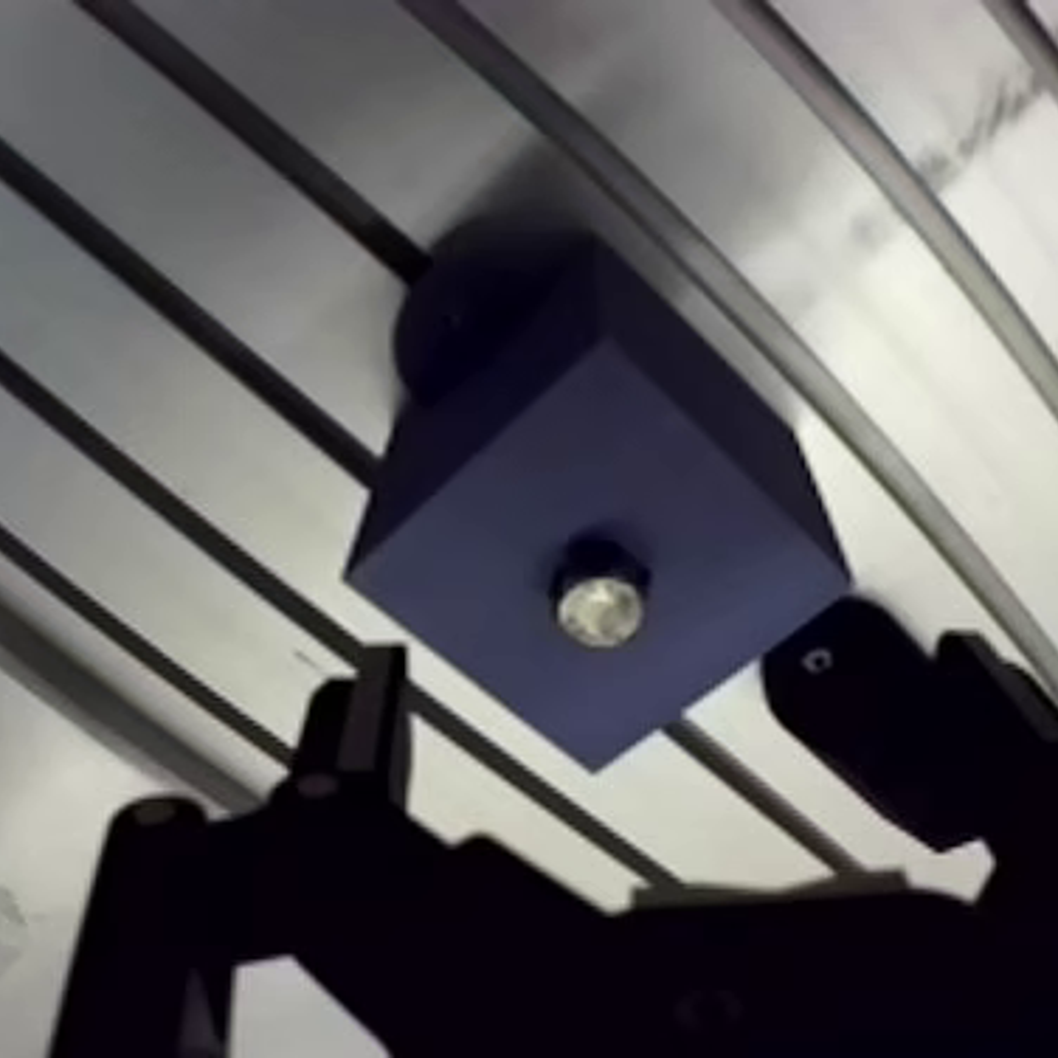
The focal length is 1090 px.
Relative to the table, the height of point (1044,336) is 0.0 inches.
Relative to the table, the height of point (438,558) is 2.7 inches.
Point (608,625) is 3.0 inches above the table.
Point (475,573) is 2.7 inches above the table.
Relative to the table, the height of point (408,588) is 2.7 inches.
